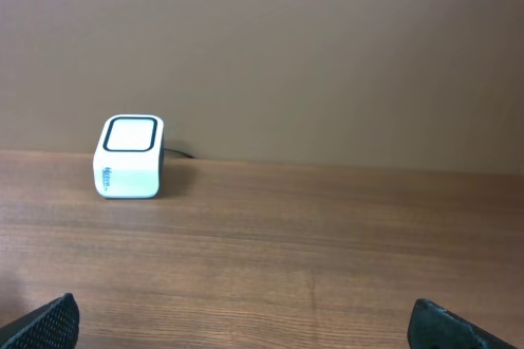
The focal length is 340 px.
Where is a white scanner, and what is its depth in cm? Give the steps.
Position in the image: (128, 153)
Opposite edges: (94, 155), (162, 157)
Apparent size = sqrt((162 - 94)^2 + (157 - 155)^2) = 68 px
Actual size ≈ 9.3 cm
Depth = focal length * actual size / apparent size = 340 * 9.3 / 68 = 46.5 cm
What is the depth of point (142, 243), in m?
0.40
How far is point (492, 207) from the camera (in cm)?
52.0
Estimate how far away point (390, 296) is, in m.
0.34
